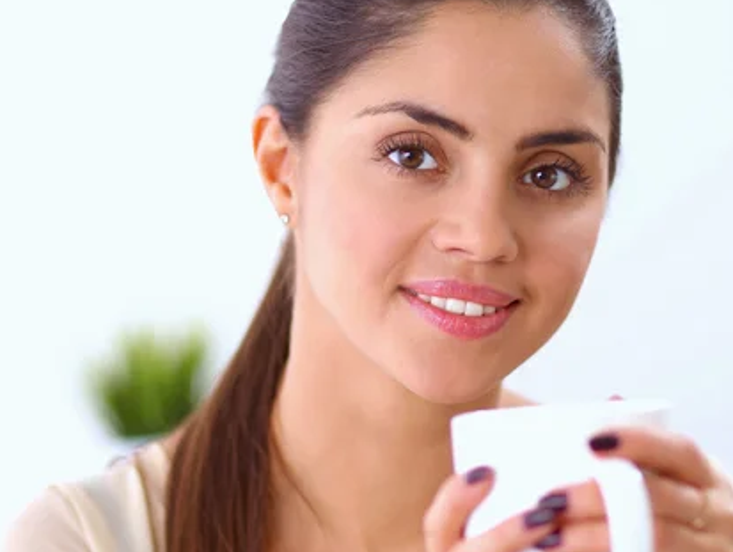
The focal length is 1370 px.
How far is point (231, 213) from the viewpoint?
3038mm

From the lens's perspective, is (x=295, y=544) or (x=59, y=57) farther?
(x=59, y=57)

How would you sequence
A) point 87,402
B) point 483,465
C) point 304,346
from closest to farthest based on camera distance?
point 483,465 < point 304,346 < point 87,402

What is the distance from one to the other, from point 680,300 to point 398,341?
7.19 feet

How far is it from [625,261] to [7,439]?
145 centimetres

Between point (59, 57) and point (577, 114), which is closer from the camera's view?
point (577, 114)

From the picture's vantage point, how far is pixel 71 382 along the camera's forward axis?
2982 millimetres

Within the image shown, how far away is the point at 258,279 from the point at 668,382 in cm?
98

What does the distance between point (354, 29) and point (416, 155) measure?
0.53ft

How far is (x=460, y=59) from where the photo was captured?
1.12 meters

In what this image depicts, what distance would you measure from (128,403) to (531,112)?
5.83 ft

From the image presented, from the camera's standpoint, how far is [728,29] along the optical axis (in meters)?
3.18

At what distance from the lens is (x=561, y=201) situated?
1.15 meters

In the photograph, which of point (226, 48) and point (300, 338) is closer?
point (300, 338)

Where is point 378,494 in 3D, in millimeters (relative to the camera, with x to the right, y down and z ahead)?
(12, 216, 1353)

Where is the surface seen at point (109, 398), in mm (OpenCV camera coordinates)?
(-512, 244, 2736)

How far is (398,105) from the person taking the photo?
1.14 m

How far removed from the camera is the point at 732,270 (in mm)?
3203

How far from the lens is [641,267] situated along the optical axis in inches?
126

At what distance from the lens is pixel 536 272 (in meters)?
1.14

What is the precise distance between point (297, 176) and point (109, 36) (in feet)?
6.16

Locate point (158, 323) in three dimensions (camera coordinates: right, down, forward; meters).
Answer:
(-0.45, 0.10, 2.96)

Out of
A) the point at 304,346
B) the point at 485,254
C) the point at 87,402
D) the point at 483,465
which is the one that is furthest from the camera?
the point at 87,402
